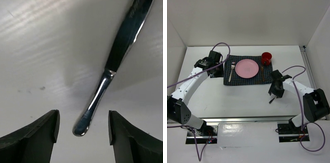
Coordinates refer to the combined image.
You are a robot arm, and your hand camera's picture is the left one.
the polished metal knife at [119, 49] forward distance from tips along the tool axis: 34 millimeters
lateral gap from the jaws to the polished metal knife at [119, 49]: 30 millimeters to the right
